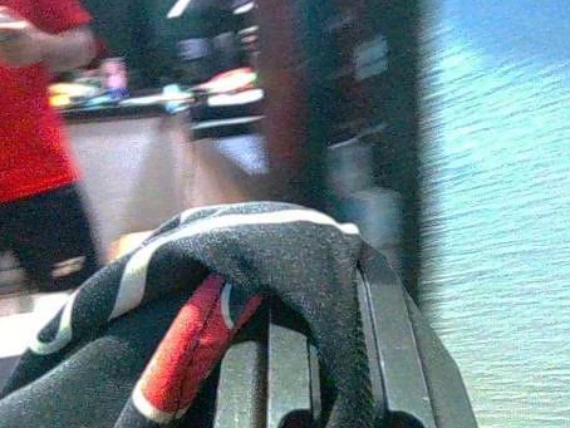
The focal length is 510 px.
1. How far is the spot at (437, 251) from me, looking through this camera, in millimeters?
roughly 211 mm
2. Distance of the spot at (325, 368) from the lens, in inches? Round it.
roughly 3 in
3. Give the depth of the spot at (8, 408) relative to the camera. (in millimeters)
roughly 94 mm
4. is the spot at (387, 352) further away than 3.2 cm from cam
yes
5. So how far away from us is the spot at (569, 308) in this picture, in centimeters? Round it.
roughly 23 cm
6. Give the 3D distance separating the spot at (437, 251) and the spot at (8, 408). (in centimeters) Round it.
roughly 16 cm
